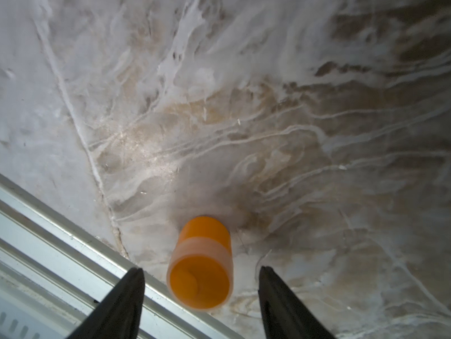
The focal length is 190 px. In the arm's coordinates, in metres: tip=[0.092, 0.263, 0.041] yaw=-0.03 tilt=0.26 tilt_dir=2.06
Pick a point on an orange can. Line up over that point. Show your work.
Orange can: pixel (200, 269)
Spot straight below the gripper: (202, 276)
Gap right in the image ≈ -0.001 m
Gap up in the image ≈ 0.007 m
Image right, in the arm's axes = (cos(yaw), sin(yaw)) = (cos(-0.03), sin(-0.03)) = (1.000, -0.030)
Image up, in the arm's axes = (-sin(yaw), cos(yaw)) = (0.030, 1.000)
Move = gap right * image right + gap up * image up = -0.001 * (1.000, -0.030) + 0.007 * (0.030, 1.000) = (-0.001, 0.007) m
Goal = tip + move = (0.092, 0.263) + (-0.001, 0.007) = (0.091, 0.270) m
Distance to move = sqrt((-0.001)^2 + 0.007^2) = 0.007 m
Lined up already (within 0.02 m)? 0.007 < 0.02, so yes
